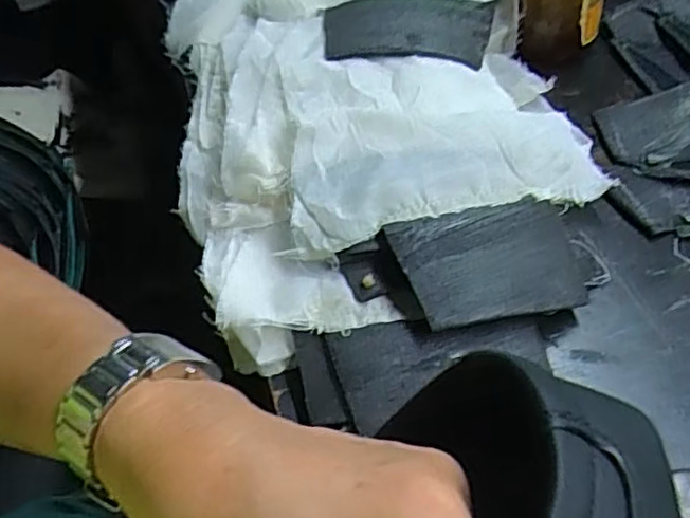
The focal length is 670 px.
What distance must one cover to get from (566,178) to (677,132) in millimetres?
103

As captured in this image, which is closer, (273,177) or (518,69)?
(273,177)

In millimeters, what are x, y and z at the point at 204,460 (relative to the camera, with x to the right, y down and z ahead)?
(-37, 53, 177)

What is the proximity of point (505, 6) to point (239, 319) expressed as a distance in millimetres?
301

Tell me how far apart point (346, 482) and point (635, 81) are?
0.422m

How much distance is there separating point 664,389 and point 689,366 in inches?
0.85

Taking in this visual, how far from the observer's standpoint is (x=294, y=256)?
0.364 metres

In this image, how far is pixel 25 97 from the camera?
819mm

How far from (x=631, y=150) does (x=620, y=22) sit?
0.133 meters

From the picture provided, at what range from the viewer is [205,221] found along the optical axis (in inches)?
15.73

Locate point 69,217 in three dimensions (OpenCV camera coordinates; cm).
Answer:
(-26.0, -4.0, 63.9)

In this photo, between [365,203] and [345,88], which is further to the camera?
[345,88]

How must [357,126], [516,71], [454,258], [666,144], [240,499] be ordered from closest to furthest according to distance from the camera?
[240,499] < [454,258] < [357,126] < [666,144] < [516,71]

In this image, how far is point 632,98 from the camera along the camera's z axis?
467mm

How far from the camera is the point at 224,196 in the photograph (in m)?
0.396

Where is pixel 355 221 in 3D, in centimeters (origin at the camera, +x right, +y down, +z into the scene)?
(0.5, -2.0, 35.5)

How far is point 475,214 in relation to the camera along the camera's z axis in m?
0.352

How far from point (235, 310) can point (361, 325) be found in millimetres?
64

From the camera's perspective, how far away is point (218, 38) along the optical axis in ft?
1.629

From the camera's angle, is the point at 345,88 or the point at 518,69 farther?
the point at 518,69

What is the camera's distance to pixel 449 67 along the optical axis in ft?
1.388

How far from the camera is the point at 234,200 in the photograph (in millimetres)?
394

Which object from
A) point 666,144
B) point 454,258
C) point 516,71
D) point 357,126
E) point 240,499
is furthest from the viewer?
point 516,71
